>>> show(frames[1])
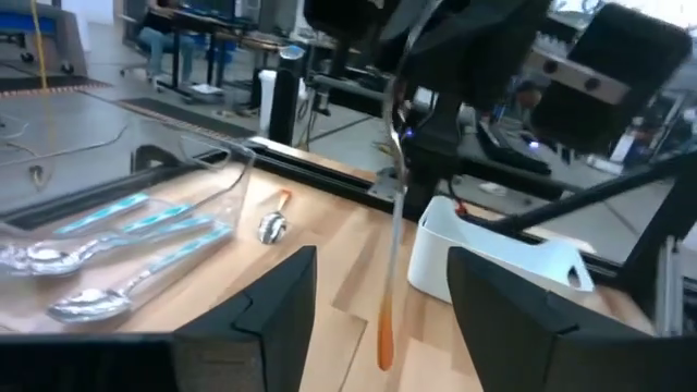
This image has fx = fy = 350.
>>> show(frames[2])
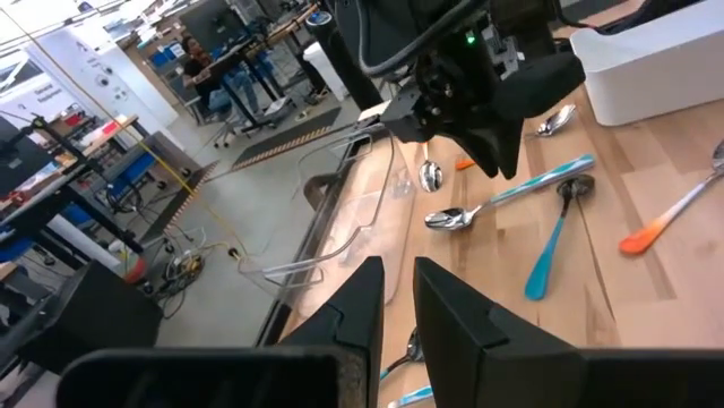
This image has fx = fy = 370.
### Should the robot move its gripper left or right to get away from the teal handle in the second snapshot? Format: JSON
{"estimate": "left"}

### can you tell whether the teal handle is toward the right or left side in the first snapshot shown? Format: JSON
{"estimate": "left"}

